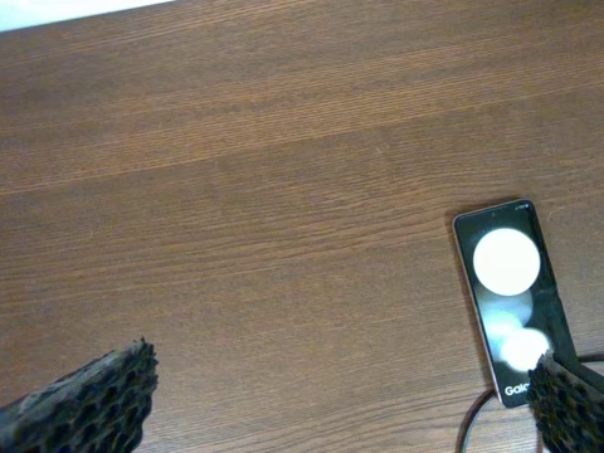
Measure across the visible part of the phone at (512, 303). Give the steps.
Physical size ≈ 7.0 cm
Edge pixels: (476, 313), (557, 292)
Size in pixels = √((557 − 476)² + (313 − 292)²) = 84 px
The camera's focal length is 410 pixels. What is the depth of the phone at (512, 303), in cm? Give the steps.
Depth = focal length × physical size / size in pixels = 410 × 7.0 / 84 = 34.2 cm
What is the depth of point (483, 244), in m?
0.34
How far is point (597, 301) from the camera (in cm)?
35.0
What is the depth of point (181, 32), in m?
0.36
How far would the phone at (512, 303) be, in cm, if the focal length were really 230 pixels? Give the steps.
Depth = focal length × physical size / size in pixels = 230 × 7.0 / 84 = 19.2 cm
